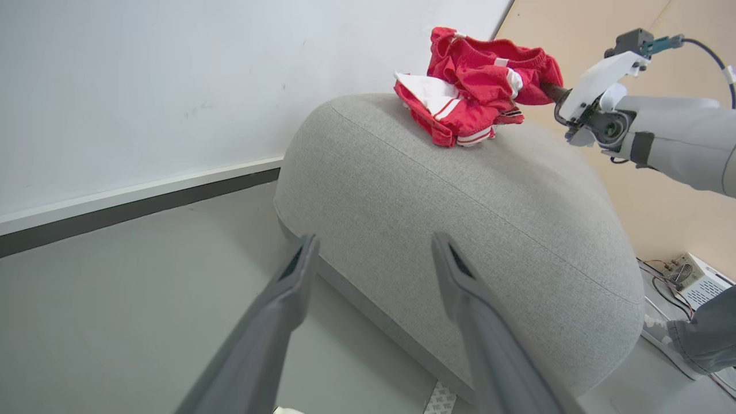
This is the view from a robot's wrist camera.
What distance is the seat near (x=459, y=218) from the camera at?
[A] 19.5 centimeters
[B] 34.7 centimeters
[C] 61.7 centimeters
B
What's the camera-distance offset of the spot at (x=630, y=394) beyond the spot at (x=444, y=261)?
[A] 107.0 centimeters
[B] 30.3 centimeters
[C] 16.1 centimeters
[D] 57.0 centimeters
D
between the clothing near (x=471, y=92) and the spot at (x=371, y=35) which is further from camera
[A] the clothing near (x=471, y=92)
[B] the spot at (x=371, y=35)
B
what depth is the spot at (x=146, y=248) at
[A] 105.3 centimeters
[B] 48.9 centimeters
B
